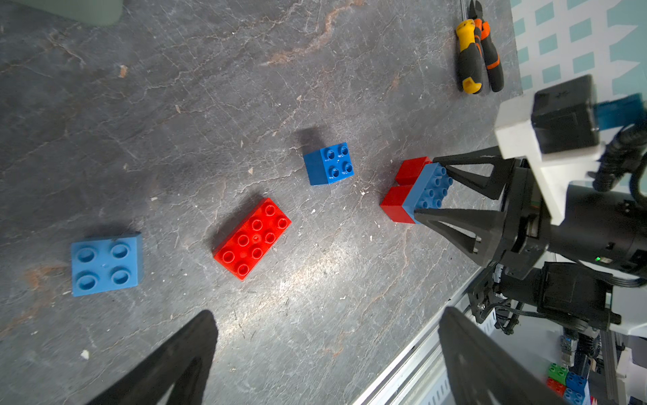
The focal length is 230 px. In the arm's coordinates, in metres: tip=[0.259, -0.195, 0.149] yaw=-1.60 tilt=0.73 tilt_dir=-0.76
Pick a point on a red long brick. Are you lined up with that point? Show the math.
Red long brick: pixel (253, 238)
Where the gripper would land if lowered vertically: (256, 264)
Error right in the image ≈ -0.003 m
Error up in the image ≈ 0.021 m
Image right, in the arm's axes = (cos(yaw), sin(yaw)) = (cos(-1.60), sin(-1.60)) = (-0.029, -1.000)
Image up, in the arm's axes = (-sin(yaw), cos(yaw)) = (1.000, -0.029)
Move = error right * image right + error up * image up = -0.003 * (-0.029, -1.000) + 0.021 * (1.000, -0.029) = (0.021, 0.002) m
Target = tip + move = (0.259, -0.195) + (0.021, 0.002) = (0.280, -0.193) m
Distance to move = sqrt(0.021^2 + 0.002^2) = 0.021 m
Lined up (within 0.02 m)? 0.021 >= 0.02, so no
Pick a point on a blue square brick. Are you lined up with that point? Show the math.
Blue square brick: pixel (329, 163)
Where the gripper would land if lowered vertically: (256, 264)
Error right in the image ≈ 0.063 m
Error up in the image ≈ 0.086 m
Image right, in the arm's axes = (cos(yaw), sin(yaw)) = (cos(-1.60), sin(-1.60)) = (-0.029, -1.000)
Image up, in the arm's axes = (-sin(yaw), cos(yaw)) = (1.000, -0.029)
Move = error right * image right + error up * image up = 0.063 * (-0.029, -1.000) + 0.086 * (1.000, -0.029) = (0.084, -0.065) m
Target = tip + move = (0.259, -0.195) + (0.084, -0.065) = (0.343, -0.260) m
Distance to move = sqrt(0.084^2 + (-0.065)^2) = 0.106 m
Lined up (within 0.02 m)? 0.106 >= 0.02, so no
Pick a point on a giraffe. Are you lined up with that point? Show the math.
Giraffe: pixel (396, 205)
Where the gripper would land if lowered vertically: (256, 264)
Error right in the image ≈ 0.163 m
Error up in the image ≈ 0.049 m
Image right, in the arm's axes = (cos(yaw), sin(yaw)) = (cos(-1.60), sin(-1.60)) = (-0.029, -1.000)
Image up, in the arm's axes = (-sin(yaw), cos(yaw)) = (1.000, -0.029)
Move = error right * image right + error up * image up = 0.163 * (-0.029, -1.000) + 0.049 * (1.000, -0.029) = (0.044, -0.164) m
Target = tip + move = (0.259, -0.195) + (0.044, -0.164) = (0.303, -0.359) m
Distance to move = sqrt(0.044^2 + (-0.164)^2) = 0.170 m
Lined up (within 0.02 m)? 0.170 >= 0.02, so no
